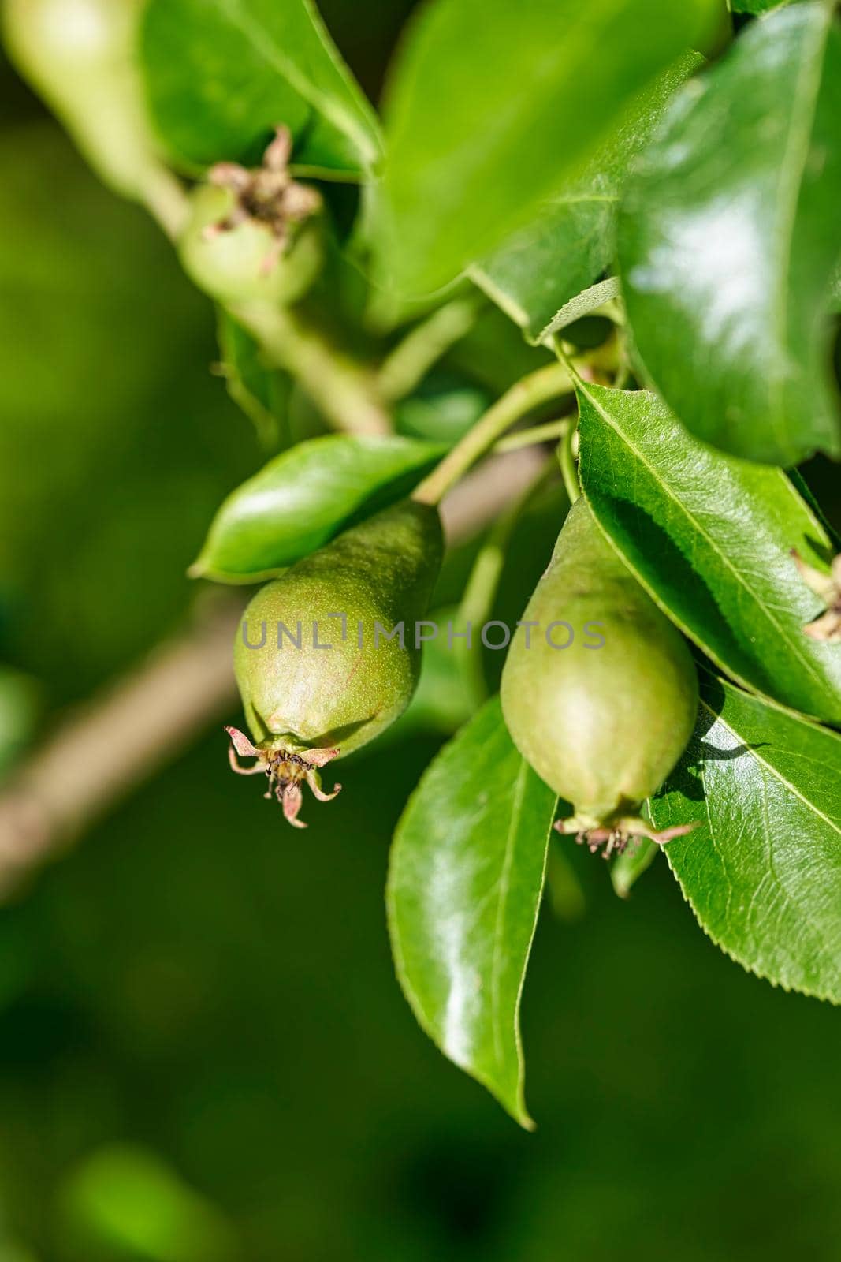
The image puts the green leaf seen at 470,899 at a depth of 26 cm.
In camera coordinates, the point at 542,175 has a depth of 18 cm.
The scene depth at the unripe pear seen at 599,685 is 21 cm.
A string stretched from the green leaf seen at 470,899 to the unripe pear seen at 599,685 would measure 5 cm.
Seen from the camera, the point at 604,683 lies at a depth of 21 cm.
